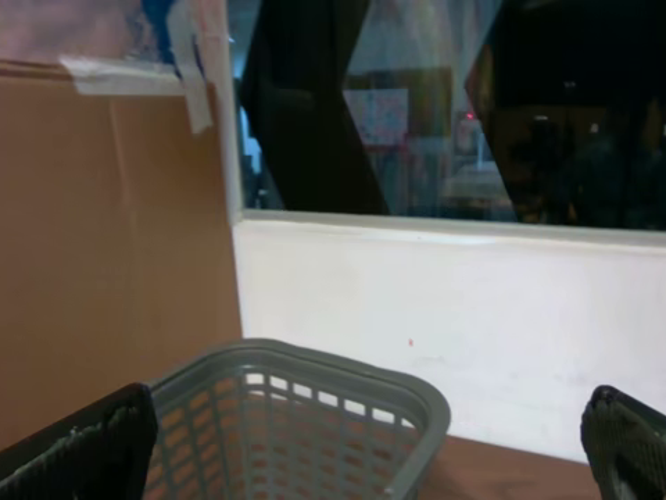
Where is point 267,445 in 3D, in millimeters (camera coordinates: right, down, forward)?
(-78, 235, 549)

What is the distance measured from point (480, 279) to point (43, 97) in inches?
24.49

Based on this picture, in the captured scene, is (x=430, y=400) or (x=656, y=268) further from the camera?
(x=656, y=268)

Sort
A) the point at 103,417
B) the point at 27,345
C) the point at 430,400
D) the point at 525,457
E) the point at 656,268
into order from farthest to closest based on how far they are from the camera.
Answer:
the point at 525,457 → the point at 656,268 → the point at 27,345 → the point at 430,400 → the point at 103,417

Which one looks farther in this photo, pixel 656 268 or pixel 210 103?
pixel 210 103

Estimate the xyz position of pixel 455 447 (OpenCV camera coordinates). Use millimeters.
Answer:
(210, 337, 752)

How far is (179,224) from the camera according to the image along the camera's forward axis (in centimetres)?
72.7

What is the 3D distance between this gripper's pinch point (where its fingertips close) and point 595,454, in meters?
0.048

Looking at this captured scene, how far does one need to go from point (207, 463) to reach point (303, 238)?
39.3 cm

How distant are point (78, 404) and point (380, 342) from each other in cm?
45.8

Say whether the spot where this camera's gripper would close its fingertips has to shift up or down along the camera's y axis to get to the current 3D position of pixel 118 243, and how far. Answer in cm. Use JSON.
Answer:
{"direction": "up", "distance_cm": 4.2}

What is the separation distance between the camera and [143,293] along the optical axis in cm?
67.2

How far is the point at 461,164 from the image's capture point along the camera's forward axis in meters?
0.710

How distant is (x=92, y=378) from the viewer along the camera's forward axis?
1.998ft

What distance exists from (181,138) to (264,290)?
0.315 meters

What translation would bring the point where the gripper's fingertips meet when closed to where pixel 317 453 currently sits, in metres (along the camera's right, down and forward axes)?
(-0.024, 0.199, 0.423)

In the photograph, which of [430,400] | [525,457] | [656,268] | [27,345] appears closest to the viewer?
[430,400]

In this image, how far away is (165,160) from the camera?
0.690 meters

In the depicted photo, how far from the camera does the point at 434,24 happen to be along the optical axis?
674 millimetres

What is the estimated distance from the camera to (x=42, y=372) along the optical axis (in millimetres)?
547

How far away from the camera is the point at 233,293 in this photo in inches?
34.44

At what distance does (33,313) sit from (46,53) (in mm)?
294

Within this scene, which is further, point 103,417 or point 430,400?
point 430,400

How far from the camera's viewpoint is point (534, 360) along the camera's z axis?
0.693 m

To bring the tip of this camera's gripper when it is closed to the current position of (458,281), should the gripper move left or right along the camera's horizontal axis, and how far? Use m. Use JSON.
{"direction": "right", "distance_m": 0.197}

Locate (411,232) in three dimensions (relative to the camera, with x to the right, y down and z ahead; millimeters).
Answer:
(130, -29, 736)

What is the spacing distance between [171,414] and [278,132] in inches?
20.03
